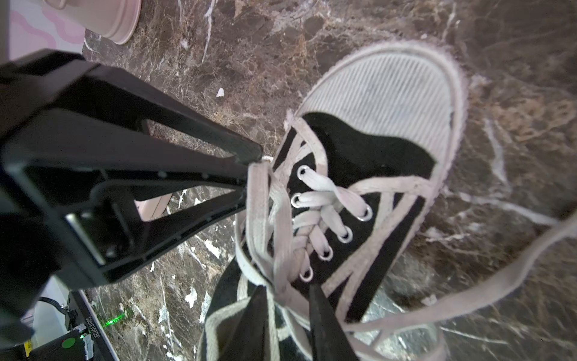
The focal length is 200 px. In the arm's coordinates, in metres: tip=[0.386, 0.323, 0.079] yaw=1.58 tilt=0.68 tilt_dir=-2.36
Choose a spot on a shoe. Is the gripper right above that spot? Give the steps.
Shoe: pixel (351, 183)
Where the gripper would land: (287, 295)
Offset right in the image ≈ 0.023 m
Offset up in the image ≈ 0.050 m
Image right, in the arm's axes = (cos(yaw), sin(yaw)) = (cos(1.58), sin(1.58)) = (-0.009, 1.000)
Image up, in the arm's axes = (-sin(yaw), cos(yaw)) = (-1.000, -0.009)
Move = offset right * image right + offset up * image up = 0.023 * (-0.009, 1.000) + 0.050 * (-1.000, -0.009) = (-0.050, 0.023) m
Target = tip + move = (0.386, 0.323) + (-0.050, 0.023) = (0.336, 0.346) m
Length of the move = sqrt((-0.050)^2 + 0.023^2) = 0.055 m
Lined up (within 0.02 m)? 0.055 >= 0.02, so no
